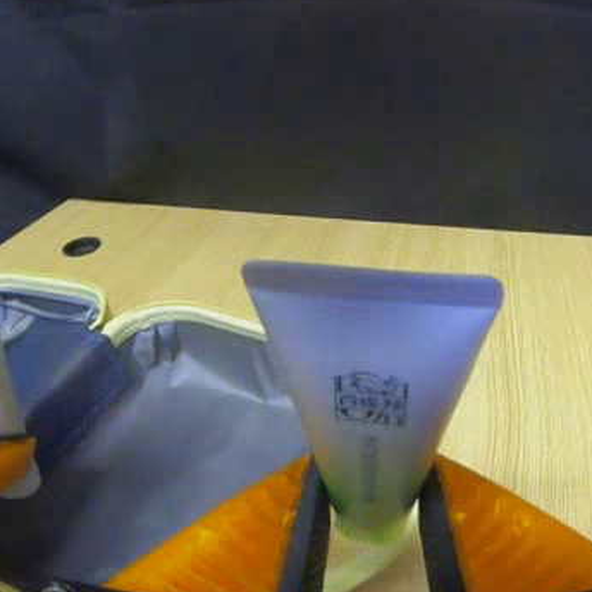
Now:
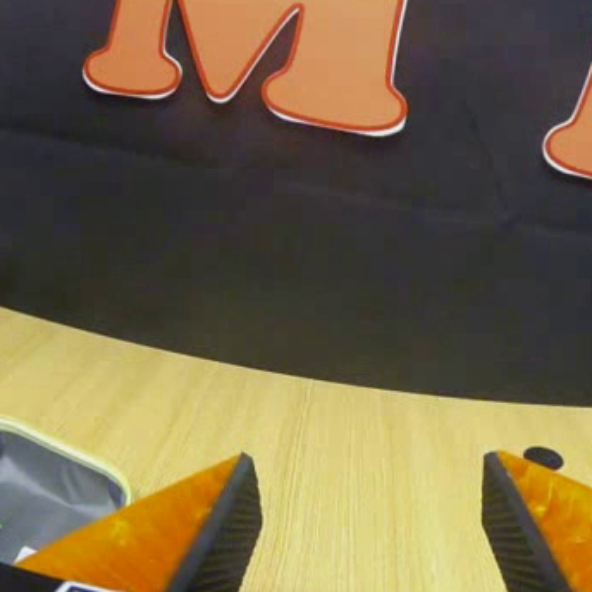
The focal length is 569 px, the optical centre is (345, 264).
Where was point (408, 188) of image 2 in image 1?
out of view
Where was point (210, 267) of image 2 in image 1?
[399, 112]
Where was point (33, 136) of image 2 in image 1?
[170, 5]
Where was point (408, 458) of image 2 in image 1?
out of view
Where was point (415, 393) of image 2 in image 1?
out of view
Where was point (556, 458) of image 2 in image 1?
out of view
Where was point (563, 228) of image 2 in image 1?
out of view
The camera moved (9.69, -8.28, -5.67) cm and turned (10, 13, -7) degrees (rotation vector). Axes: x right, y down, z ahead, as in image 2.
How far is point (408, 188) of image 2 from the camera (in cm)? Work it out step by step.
Same point in image 1: out of view, so can't triangulate
Depth ≈ 60.6 cm
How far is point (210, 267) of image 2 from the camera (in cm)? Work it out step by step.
Same point in image 1: (399, 112)
Lens distortion: too large to triangulate
Depth ≈ 66.4 cm
